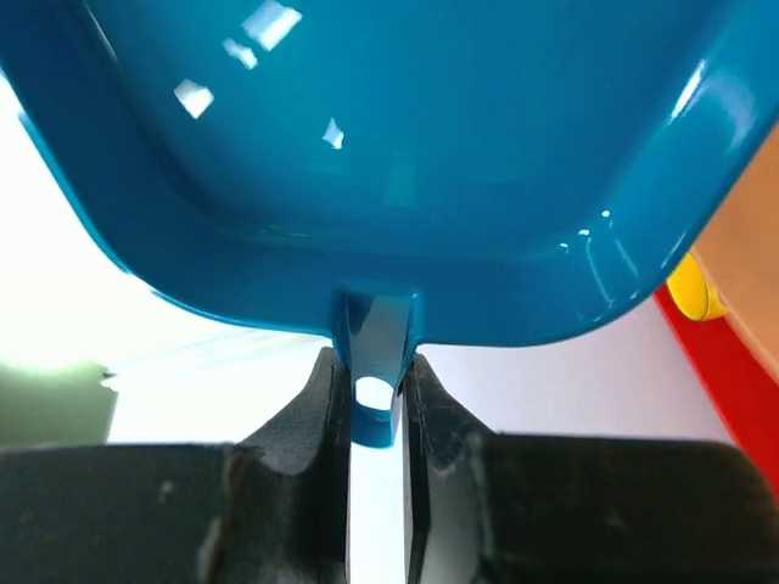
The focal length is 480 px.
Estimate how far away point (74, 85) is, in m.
0.083
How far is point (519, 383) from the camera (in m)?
0.636
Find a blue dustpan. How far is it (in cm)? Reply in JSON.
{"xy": [382, 177], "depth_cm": 10.9}
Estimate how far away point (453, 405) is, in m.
0.093
